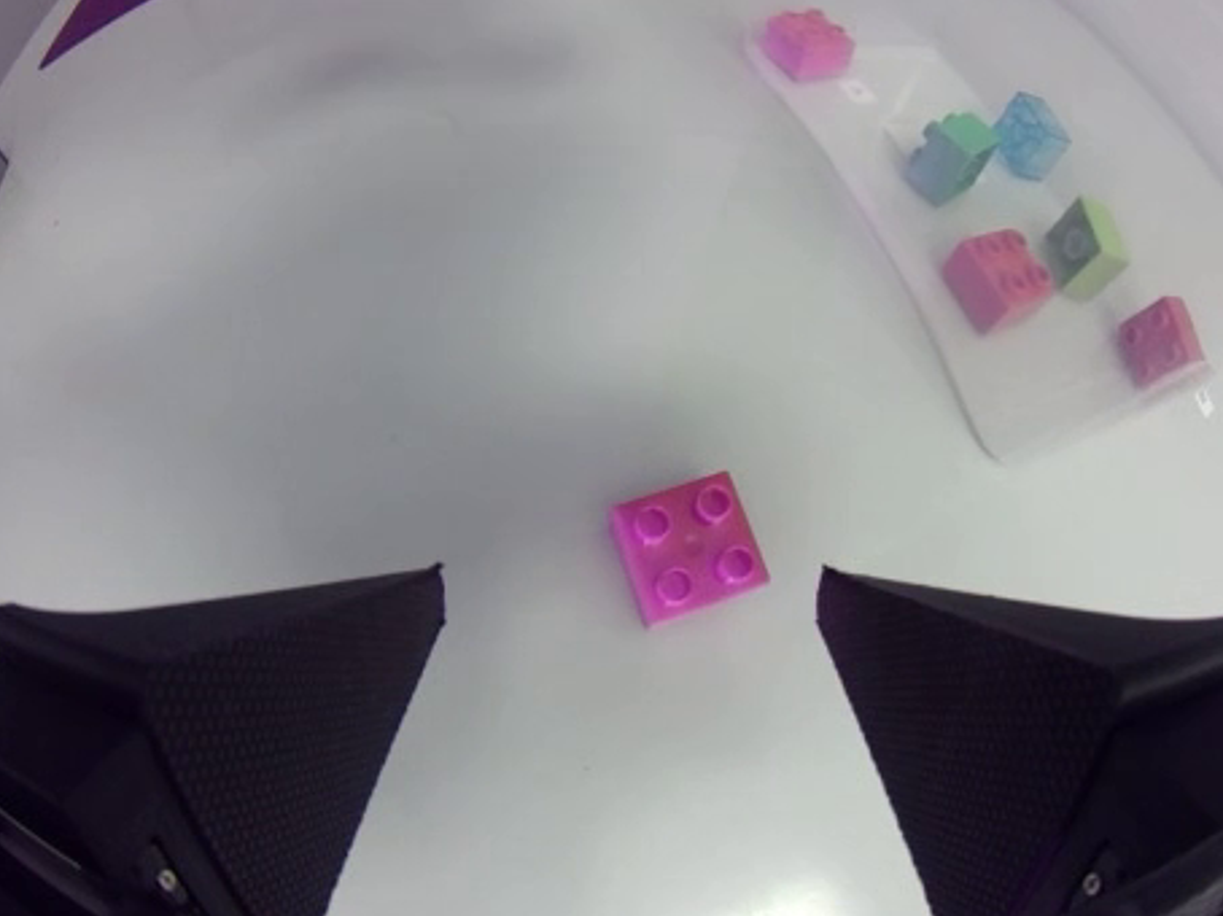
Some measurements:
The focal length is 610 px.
The real-world width of the pink brick at (693,548) is close to 33 mm.
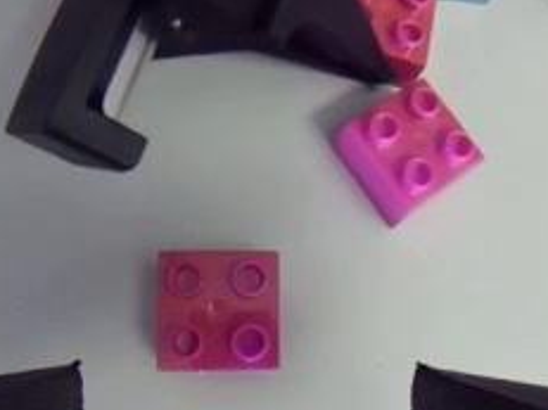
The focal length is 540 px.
The real-world width of the red brick at (219,306) is close to 32 mm.
